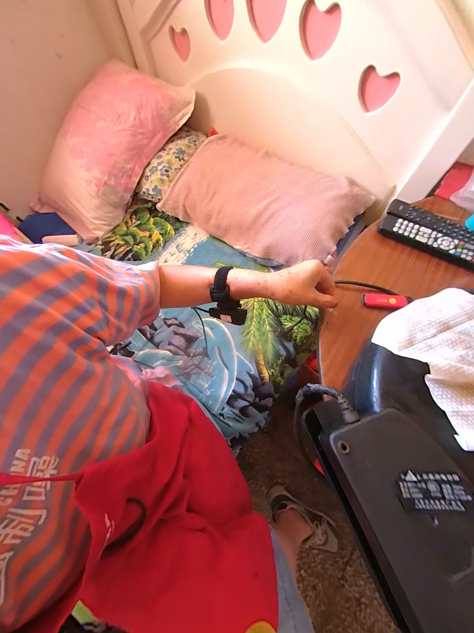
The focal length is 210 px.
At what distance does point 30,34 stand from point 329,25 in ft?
2.778

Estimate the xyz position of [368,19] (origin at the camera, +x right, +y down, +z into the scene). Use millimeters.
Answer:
(295, -667, 477)

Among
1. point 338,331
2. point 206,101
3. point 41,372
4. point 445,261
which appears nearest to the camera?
point 41,372

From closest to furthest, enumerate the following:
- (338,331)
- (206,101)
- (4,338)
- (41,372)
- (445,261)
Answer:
(4,338), (41,372), (338,331), (445,261), (206,101)

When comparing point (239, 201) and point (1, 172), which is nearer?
point (239, 201)

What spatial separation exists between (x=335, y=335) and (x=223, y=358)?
0.364 m

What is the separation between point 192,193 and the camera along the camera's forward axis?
0.787 metres

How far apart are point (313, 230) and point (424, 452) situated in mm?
584

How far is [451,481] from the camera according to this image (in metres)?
0.181

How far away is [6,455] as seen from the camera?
0.556 feet

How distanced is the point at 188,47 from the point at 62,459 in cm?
113.8

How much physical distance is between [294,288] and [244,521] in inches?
19.21

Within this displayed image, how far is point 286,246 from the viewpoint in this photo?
0.678 meters

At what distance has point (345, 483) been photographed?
212 mm

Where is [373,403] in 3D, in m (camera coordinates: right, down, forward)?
(0.149, 0.095, 0.231)

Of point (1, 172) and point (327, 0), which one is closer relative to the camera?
point (327, 0)

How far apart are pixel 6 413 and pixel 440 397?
0.399 metres

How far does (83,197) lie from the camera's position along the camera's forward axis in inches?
31.81

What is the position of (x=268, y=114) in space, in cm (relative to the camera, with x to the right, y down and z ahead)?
(11.5, -74.4, 78.5)

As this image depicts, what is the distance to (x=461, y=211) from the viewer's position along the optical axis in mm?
471

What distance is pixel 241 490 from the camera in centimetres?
52.4

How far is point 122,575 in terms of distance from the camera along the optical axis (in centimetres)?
34.4

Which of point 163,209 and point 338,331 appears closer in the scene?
point 338,331
